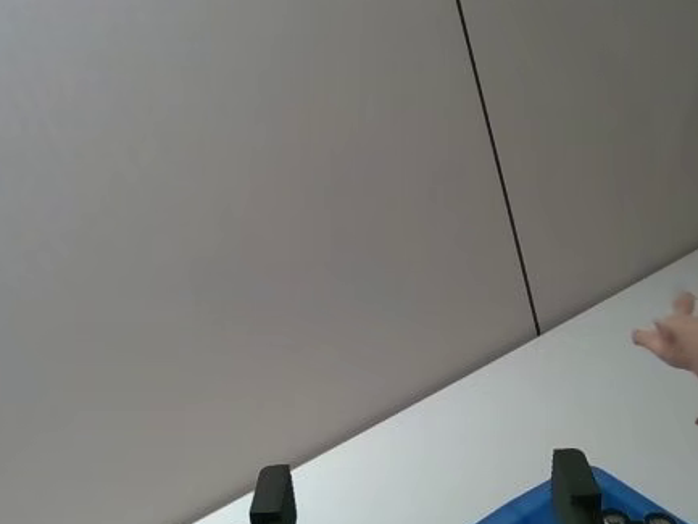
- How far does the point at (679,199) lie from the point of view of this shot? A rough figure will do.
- about 69 cm
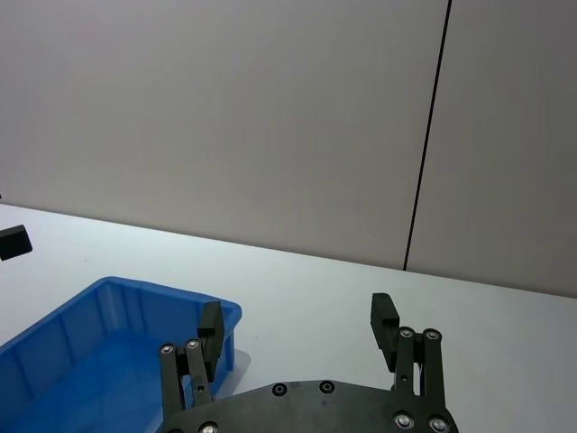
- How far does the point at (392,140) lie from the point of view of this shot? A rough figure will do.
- about 51 cm
